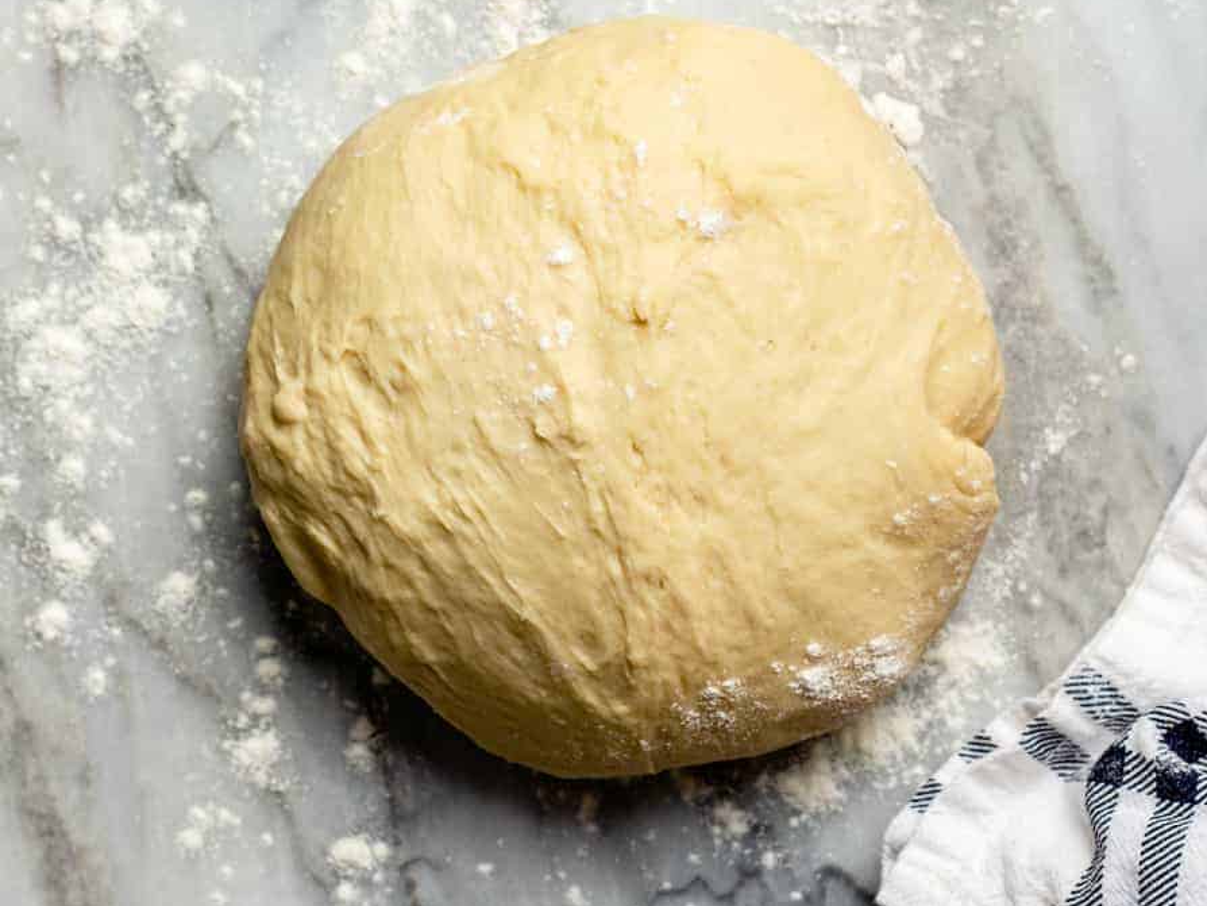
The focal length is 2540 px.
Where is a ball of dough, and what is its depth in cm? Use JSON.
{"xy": [631, 396], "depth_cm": 54.8}
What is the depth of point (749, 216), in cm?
55.6
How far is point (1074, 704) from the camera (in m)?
0.601
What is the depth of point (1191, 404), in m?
0.629
